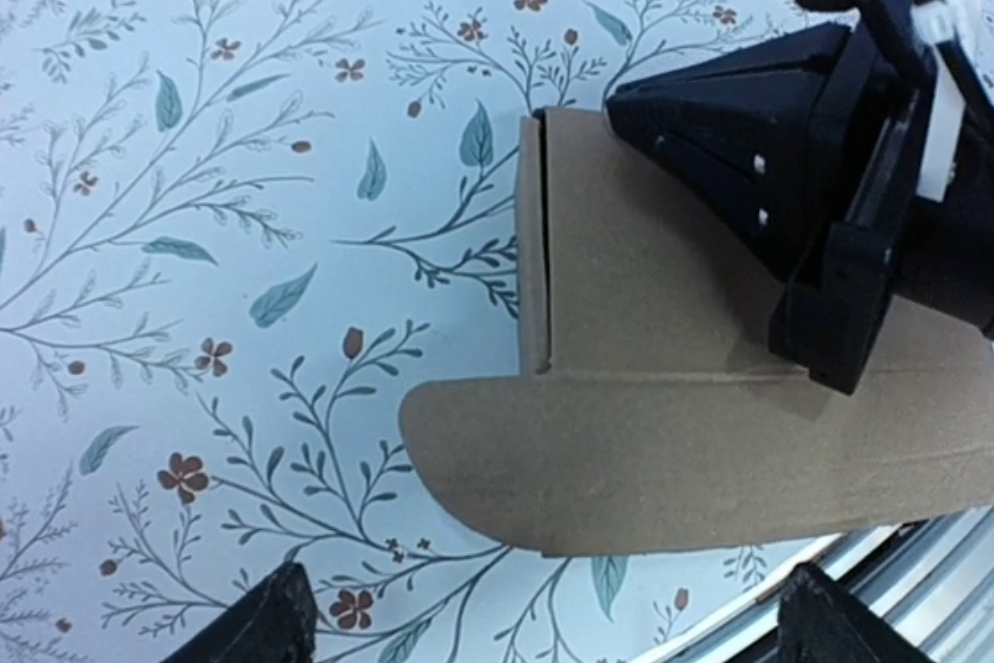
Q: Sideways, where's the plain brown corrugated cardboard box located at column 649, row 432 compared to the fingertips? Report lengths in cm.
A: Right: 2.7 cm.
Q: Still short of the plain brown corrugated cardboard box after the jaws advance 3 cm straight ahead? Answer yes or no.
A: Yes.
